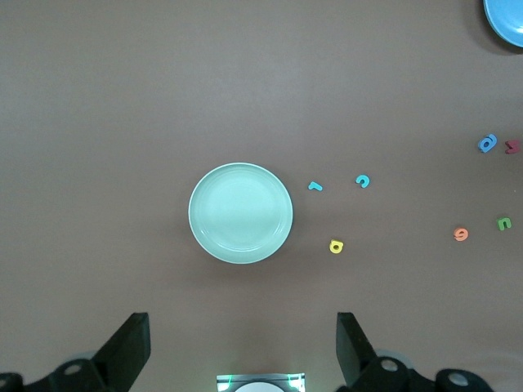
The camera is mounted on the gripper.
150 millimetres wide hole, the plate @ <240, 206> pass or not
no
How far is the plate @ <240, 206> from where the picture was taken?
62.1 centimetres
